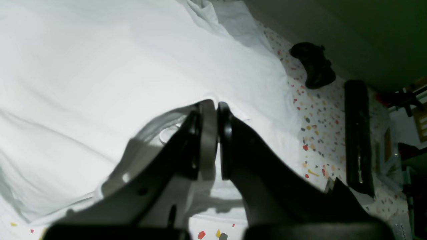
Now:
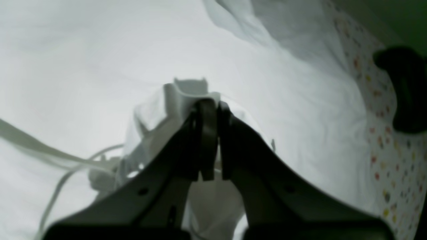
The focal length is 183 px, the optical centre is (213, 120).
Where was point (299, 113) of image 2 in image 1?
[248, 71]
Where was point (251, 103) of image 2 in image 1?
[220, 62]
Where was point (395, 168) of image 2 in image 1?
[311, 106]
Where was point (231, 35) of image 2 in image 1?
[206, 31]
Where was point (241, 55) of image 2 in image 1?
[213, 40]
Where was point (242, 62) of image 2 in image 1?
[214, 44]
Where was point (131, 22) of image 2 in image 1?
[151, 19]
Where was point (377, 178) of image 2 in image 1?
[299, 109]
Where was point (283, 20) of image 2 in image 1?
[234, 27]
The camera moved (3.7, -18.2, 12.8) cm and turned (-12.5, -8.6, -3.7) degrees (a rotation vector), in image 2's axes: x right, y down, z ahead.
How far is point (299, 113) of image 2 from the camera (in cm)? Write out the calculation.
Match in image 1: (248, 71)
Lens distortion: small
Without the rotation = (248, 71) rotated by (12.5, 8.6, 3.7) degrees = (287, 25)
Disparity in y = 25 - 113 = -88 px
Pixels from centre = 25 - 120 = -95 px
Depth = (focal length · move down - pixels from centre · move ahead) / disparity = (183 · (-18.2) - (-95) · 12.8) / (-88) = (-3330.6 - (-1216)) / (-88) = -2114.6 / (-88) = 24.0 cm
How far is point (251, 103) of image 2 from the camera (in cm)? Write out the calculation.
Match in image 1: (220, 62)
Lens distortion: small
Without the rotation = (220, 62) rotated by (12.5, 8.6, 3.7) degrees = (256, 14)
Disparity in y = 14 - 103 = -89 px
Pixels from centre = 14 - 120 = -106 px
Depth = (focal length · move down - pixels from centre · move ahead) / disparity = (183 · (-18.2) - (-106) · 12.8) / (-89) = (-3330.6 - (-1356.8)) / (-89) = -1973.8 / (-89) = 22.2 cm
